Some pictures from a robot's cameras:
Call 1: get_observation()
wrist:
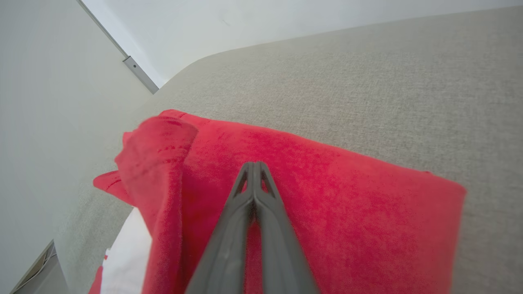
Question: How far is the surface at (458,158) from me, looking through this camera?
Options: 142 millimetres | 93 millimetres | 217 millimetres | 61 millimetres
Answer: 93 millimetres

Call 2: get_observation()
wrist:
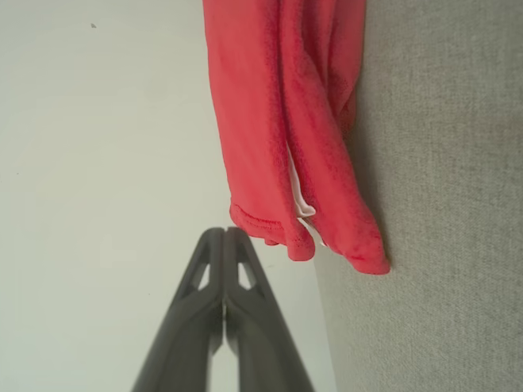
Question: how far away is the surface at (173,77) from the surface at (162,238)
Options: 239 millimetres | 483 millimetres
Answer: 239 millimetres

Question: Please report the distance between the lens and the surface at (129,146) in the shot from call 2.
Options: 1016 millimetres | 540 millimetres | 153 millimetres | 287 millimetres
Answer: 540 millimetres

